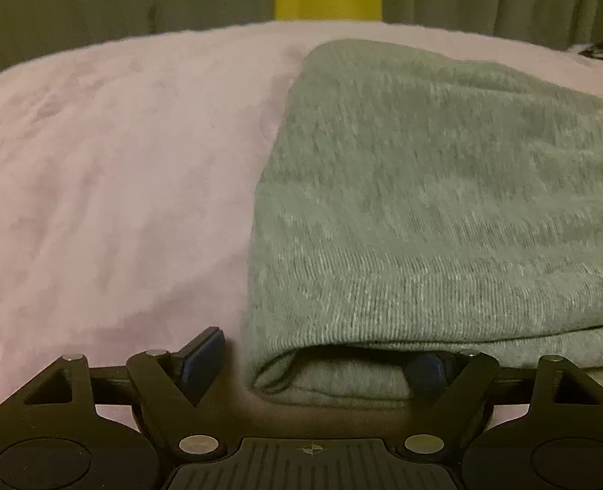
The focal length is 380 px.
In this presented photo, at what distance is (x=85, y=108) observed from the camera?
314mm

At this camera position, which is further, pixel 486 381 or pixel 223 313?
pixel 223 313

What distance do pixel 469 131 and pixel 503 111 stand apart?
0.036 metres

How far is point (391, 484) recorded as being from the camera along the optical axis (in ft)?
0.169

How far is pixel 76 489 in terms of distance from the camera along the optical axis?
1.77 inches

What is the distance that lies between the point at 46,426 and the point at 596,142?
1.033 ft

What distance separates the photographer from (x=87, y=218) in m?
0.230

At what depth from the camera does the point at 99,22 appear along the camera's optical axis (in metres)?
0.951

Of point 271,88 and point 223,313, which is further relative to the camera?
point 271,88

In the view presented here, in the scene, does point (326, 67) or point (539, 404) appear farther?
point (326, 67)

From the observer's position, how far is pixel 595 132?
208 mm

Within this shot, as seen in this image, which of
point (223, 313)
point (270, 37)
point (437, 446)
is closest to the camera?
point (437, 446)

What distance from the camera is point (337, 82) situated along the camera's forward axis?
21.9 centimetres

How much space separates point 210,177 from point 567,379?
22.4 cm

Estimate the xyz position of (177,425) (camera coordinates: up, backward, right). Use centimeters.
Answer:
(-3.6, -6.8, -2.5)

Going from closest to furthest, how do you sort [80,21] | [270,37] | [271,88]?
1. [271,88]
2. [270,37]
3. [80,21]

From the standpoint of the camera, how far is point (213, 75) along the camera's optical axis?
33.3 cm

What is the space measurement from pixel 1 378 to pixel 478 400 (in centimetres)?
22.2

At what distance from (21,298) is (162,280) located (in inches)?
3.89

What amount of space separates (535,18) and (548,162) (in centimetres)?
119.6

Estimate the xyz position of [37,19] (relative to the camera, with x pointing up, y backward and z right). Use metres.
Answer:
(0.742, -0.883, -0.883)

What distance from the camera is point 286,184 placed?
174 mm

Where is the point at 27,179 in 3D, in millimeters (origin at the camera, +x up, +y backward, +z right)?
(54, -257, -228)
